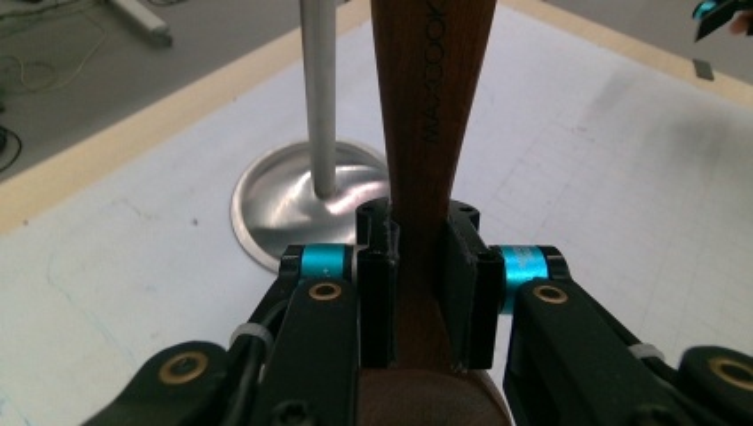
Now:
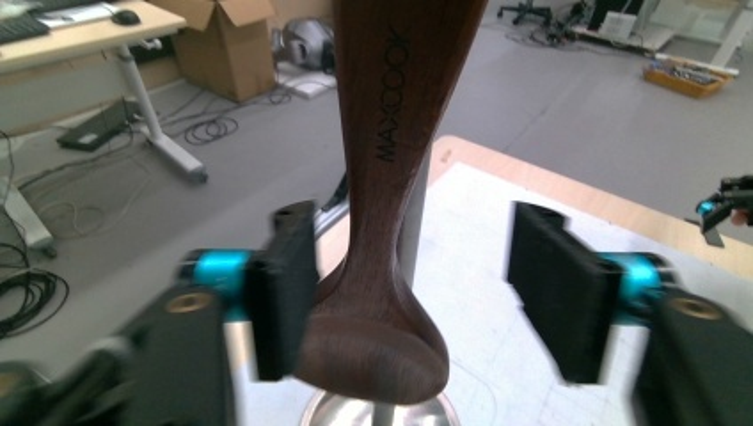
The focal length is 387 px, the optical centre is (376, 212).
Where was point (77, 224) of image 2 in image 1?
[25, 79]
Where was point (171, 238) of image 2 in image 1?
[133, 100]
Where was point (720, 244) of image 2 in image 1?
[710, 77]
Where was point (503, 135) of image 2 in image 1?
hidden
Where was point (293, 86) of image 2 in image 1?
out of view
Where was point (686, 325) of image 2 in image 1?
on the gripper
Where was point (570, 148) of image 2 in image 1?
hidden
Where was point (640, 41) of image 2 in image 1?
out of view
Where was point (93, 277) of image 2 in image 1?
[48, 134]
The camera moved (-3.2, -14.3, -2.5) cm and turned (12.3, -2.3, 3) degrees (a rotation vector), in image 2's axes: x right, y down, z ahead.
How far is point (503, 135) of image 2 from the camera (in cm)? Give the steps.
Match in image 1: hidden, so can't triangulate
Depth by eye ≈ 201.1 cm
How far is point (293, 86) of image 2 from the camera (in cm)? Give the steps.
Match in image 1: out of view, so can't triangulate
Depth by eye ≈ 228.0 cm
